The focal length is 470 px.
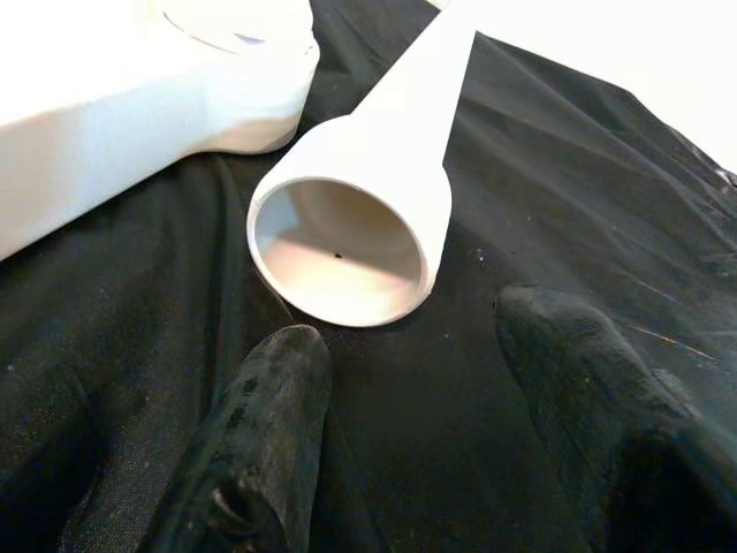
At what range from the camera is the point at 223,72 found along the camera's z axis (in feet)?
0.490

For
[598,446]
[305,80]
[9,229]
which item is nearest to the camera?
[598,446]

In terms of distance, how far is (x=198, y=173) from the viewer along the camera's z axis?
6.81 inches

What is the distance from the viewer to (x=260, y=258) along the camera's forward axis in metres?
0.134

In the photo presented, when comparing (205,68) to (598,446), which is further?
(205,68)

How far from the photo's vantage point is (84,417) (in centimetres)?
11.0

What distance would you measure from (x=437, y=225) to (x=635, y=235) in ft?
0.585

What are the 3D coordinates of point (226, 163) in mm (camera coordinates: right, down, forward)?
(-55, -41, 178)

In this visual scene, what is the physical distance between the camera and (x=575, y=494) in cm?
6.7

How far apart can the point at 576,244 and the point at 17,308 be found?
217 mm

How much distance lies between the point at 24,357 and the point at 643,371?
0.428 ft

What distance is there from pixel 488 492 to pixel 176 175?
0.147 m

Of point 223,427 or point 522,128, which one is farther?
point 522,128

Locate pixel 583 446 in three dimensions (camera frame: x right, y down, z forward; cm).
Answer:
(3.0, 2.5, 6.5)

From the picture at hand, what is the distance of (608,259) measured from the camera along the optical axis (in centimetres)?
22.4

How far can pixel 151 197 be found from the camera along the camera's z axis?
0.161m

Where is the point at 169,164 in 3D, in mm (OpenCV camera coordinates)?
(-70, -37, 163)

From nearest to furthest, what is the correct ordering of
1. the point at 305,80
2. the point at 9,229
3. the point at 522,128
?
the point at 9,229 → the point at 305,80 → the point at 522,128

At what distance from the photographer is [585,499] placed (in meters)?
0.066

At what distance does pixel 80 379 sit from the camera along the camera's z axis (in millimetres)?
114

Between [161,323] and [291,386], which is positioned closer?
[291,386]

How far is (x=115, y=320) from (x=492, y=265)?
13.2 cm

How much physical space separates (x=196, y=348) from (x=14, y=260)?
0.190 ft
